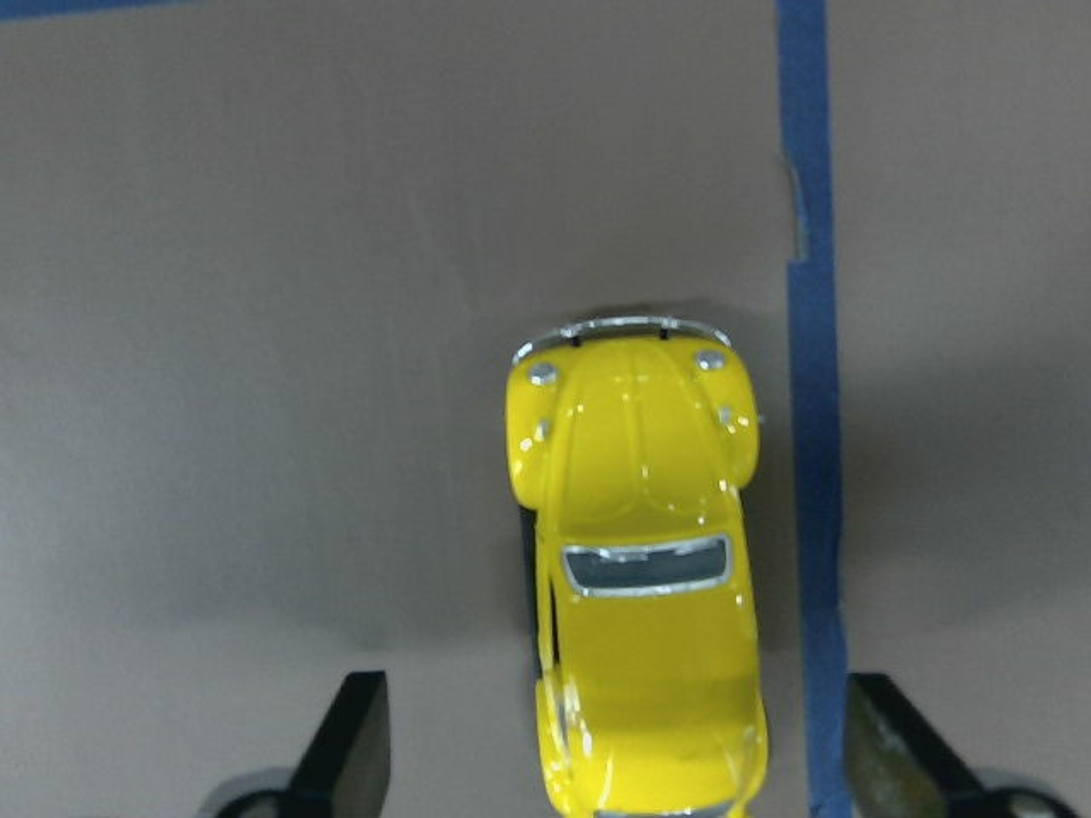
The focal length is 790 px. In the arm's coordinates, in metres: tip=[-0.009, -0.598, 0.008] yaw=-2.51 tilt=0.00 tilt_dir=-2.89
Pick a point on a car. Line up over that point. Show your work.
Car: at (631, 408)
Spot straight below the gripper: (611, 695)
Offset right in the picture ≈ 0.003 m
Offset up in the picture ≈ 0.061 m
Picture right, in the arm's axes = (cos(yaw), sin(yaw)) = (cos(-2.51), sin(-2.51)) = (-0.807, -0.590)
Picture up, in the arm's axes = (-sin(yaw), cos(yaw)) = (0.590, -0.807)
Move = offset right × picture right + offset up × picture up = 0.003 × (-0.807, -0.590) + 0.061 × (0.590, -0.807) = (0.034, -0.051) m
Goal = tip + move = (-0.009, -0.598) + (0.034, -0.051) = (0.025, -0.649) m
Distance to move = √(0.034² + (-0.051)²) = 0.061 m
Already lined up (within 0.02 m)? 0.061 ≥ 0.02, so no
